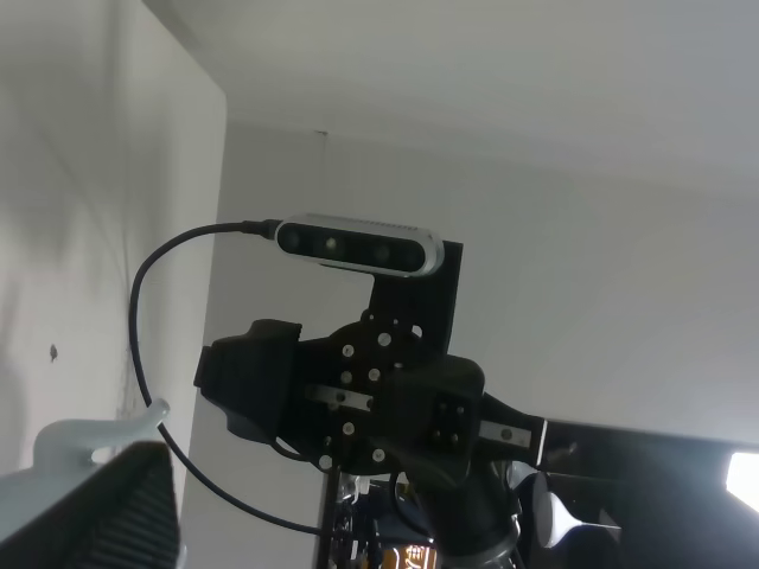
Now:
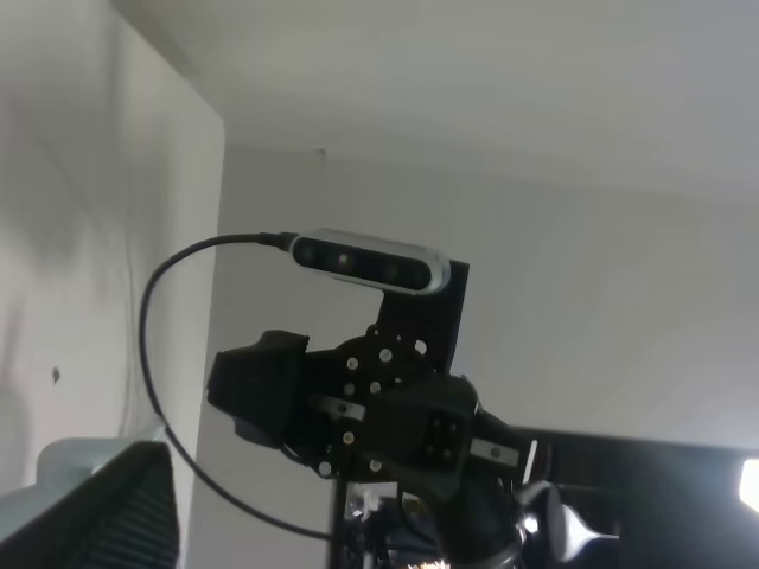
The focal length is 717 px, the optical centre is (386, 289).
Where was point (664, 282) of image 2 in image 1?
[669, 274]
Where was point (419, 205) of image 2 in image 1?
[424, 187]
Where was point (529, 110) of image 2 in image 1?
[547, 92]
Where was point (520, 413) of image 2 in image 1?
[518, 402]
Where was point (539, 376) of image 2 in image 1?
[539, 365]
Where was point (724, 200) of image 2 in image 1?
[733, 193]
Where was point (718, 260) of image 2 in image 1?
[724, 253]
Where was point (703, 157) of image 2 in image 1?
[719, 147]
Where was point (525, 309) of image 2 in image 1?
[528, 297]
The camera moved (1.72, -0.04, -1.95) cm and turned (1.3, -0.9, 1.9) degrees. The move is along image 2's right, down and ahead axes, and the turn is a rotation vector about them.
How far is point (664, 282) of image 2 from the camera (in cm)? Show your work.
Same point in image 1: (669, 274)
Lens distortion: small
Corrected for the turn = (669, 274) rotated by (-1.3, 0.9, -1.9) degrees = (682, 281)
Parallax in x = 682 - 664 = 18 px
Pixels from centre = 682 - 386 = 296 px
Depth = (focal length × move right - pixels from centre × move ahead) / parallax = (717 × 1.72 - 296 × (-1.95)) / 18 = (1233.24 - (-577.2)) / 18 = 1810.44 / 18 = 100.6 cm
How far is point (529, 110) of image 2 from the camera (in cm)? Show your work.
Same point in image 1: (547, 92)
Lens distortion: small
Corrected for the turn = (547, 92) rotated by (-1.3, 0.9, -1.9) degrees = (552, 103)
Parallax in x = 552 - 529 = 23 px
Pixels from centre = 552 - 386 = 166 px
Depth = (focal length × move right - pixels from centre × move ahead) / parallax = (717 × 1.72 - 166 × (-1.95)) / 23 = (1233.24 - (-323.7)) / 23 = 1556.94 / 23 = 67.7 cm
